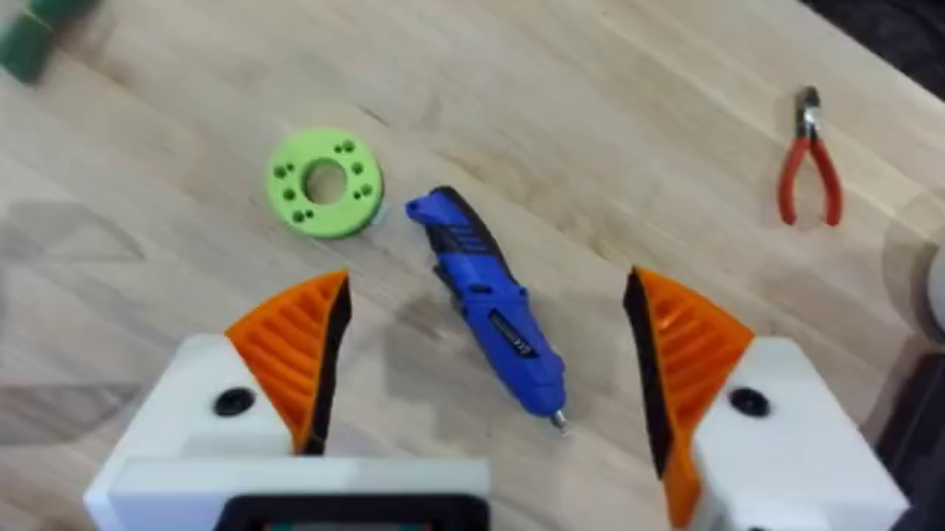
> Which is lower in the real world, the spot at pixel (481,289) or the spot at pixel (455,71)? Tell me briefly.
The spot at pixel (455,71) is lower.
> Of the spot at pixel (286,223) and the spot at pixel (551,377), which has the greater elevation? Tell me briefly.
The spot at pixel (551,377) is higher.
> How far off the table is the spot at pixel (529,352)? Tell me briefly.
It's 0.054 meters up.
